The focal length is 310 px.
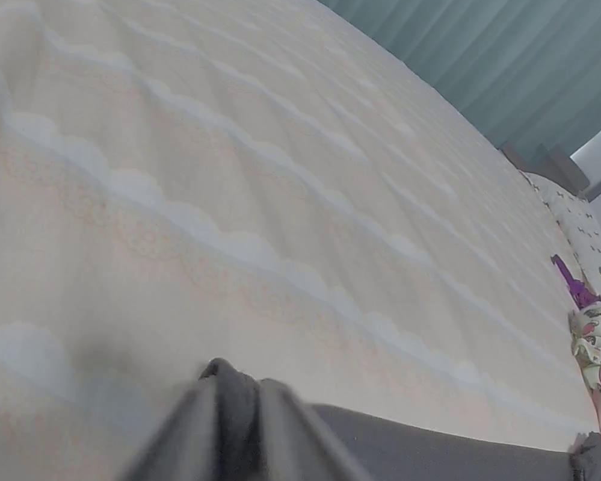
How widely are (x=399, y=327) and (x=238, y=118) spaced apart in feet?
0.523

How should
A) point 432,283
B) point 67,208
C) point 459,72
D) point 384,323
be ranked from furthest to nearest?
point 459,72 → point 432,283 → point 384,323 → point 67,208

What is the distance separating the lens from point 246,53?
26.1cm

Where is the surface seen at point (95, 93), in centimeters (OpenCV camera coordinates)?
(-10.5, -7.8, 13.0)

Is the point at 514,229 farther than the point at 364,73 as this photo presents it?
Yes

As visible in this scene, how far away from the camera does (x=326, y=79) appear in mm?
338

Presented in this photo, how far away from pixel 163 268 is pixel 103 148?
6.4 cm

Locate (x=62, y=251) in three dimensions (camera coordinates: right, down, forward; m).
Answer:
(-0.081, 0.005, 0.088)

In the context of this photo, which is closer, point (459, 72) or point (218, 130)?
point (218, 130)

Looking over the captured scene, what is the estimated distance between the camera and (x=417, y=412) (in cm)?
15.0

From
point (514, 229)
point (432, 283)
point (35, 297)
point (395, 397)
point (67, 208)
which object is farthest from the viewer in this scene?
point (514, 229)

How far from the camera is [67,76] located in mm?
124

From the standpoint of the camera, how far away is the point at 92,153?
113 millimetres

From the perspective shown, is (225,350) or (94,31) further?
(94,31)

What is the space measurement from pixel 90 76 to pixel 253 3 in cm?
38.7

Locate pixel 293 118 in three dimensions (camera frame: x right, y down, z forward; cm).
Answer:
(-0.4, -9.4, 23.3)

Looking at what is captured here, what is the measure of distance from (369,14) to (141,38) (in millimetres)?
1330

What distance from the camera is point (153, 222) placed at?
0.381ft

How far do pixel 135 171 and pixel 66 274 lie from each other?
5.7 centimetres

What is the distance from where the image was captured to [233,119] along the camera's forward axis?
0.610 ft

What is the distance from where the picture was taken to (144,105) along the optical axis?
14.6 centimetres

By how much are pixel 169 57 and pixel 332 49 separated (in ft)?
1.207

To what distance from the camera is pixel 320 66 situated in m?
0.360
